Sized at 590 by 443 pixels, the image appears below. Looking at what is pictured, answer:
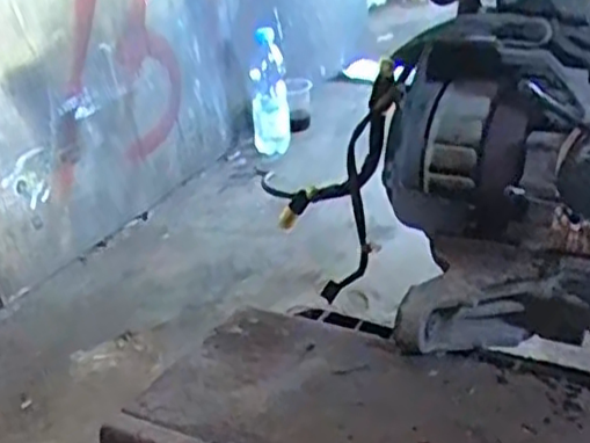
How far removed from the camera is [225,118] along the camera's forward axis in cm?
146.9

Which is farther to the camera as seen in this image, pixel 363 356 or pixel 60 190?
pixel 60 190

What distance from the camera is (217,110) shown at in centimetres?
144.1

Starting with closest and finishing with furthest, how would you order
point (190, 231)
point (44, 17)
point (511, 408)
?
point (511, 408) → point (44, 17) → point (190, 231)

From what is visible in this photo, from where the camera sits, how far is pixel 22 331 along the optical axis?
1205 mm

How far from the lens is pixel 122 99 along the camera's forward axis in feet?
4.079

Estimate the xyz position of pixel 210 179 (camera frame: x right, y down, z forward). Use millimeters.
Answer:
(-157, -79, 1494)

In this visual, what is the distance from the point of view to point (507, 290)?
0.547 meters

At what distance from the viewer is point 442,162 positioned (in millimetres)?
603

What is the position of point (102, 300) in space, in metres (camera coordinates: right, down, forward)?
(-0.280, 0.116, 1.170)

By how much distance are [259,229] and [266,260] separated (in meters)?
0.057

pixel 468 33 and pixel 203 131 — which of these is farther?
pixel 203 131

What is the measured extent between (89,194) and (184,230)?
0.171m

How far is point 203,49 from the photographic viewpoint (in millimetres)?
1375

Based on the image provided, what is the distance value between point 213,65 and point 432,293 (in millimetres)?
938

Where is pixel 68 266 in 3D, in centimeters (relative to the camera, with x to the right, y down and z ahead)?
(-35.2, 6.9, 125.1)

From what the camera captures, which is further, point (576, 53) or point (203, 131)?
point (203, 131)

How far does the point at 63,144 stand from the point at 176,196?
0.903ft

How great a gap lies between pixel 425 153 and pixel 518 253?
0.101m

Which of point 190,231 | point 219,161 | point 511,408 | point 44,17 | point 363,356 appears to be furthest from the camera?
point 219,161

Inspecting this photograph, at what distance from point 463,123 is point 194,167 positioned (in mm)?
916

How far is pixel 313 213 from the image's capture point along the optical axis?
4.216 ft

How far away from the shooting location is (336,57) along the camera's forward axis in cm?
180.6
